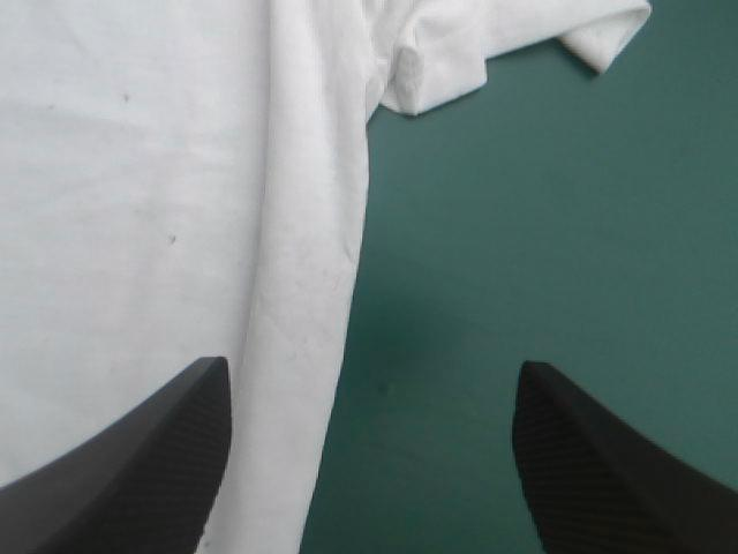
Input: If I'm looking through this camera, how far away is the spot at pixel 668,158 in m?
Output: 0.227 m.
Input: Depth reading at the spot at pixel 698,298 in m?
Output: 0.227 m.
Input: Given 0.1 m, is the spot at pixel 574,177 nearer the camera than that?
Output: No.
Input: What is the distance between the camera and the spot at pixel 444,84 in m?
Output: 0.216 m.
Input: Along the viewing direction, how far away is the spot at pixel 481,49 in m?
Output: 0.218 m.
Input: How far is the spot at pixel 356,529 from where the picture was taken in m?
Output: 0.215 m.
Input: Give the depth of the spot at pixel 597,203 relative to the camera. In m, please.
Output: 0.225 m.
